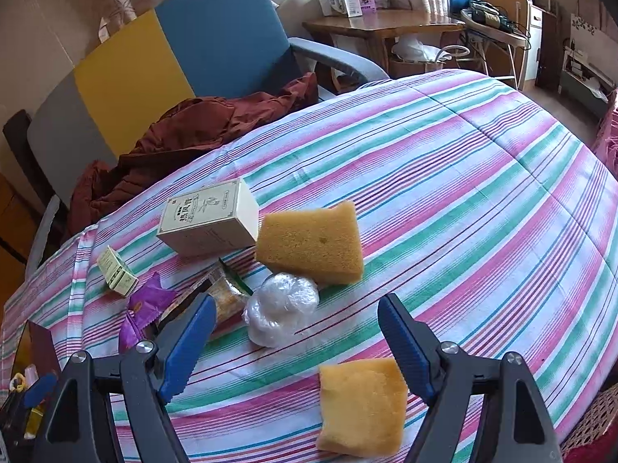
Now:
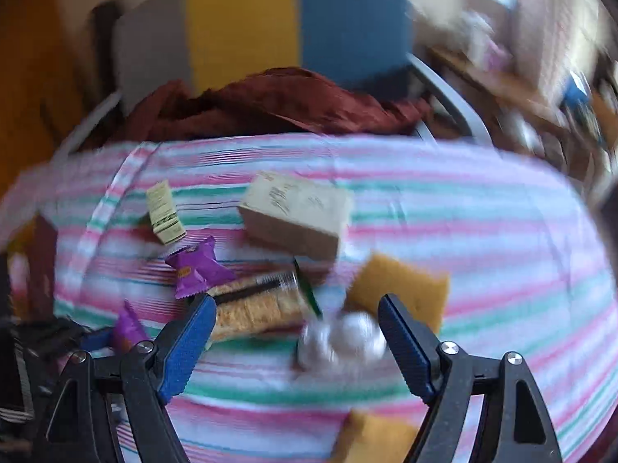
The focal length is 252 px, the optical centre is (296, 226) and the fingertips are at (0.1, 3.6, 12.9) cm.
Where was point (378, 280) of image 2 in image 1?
[280, 237]
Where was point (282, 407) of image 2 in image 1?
[259, 392]
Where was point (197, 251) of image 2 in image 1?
[143, 287]
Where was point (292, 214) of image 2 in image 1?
[195, 220]
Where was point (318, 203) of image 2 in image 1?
[213, 201]
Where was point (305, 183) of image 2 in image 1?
[204, 191]
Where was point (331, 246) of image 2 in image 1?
[242, 231]
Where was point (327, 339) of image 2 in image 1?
[259, 309]
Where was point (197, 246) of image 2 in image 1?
[143, 284]
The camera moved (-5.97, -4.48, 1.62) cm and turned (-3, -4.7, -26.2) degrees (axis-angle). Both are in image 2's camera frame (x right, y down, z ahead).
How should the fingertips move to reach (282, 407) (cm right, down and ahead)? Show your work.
Same point in image 1: (259, 392)
Lens distortion: too large to triangulate
Estimated depth ~ 16.3 cm
Right of the camera ~ -1.1 cm
Down from the camera ~ 14.6 cm
Offset = (right, down, depth) - fingertips = (-1.1, 14.6, 16.3) - (0.1, 3.6, 12.9) = (-1.2, 11.0, 3.4) cm
Between the fingers? no
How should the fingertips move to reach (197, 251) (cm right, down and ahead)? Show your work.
Same point in image 1: (143, 287)
Lens distortion: too large to triangulate
Estimated depth ~ 22.2 cm
Right of the camera ~ -9.2 cm
Down from the camera ~ 2.4 cm
Offset = (right, down, depth) - fingertips = (-9.2, 2.4, 22.2) - (0.1, 3.6, 12.9) = (-9.3, -1.2, 9.3) cm
Between the fingers? no
